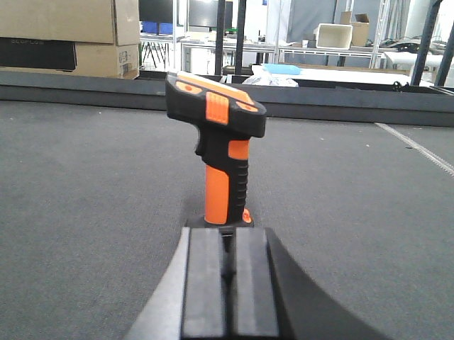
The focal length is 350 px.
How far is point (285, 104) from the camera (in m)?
0.95
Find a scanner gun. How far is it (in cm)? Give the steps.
Location: (220, 134)
Opposite edges: (216, 81), (216, 223)
Span in pixels = 223 - 81 = 142 px
Actual span ~ 15.3 cm
Depth = focal length * actual span / span in pixels = 350 * 15.3 / 142 = 37.7 cm
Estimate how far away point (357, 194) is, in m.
0.54
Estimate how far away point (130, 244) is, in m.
0.39
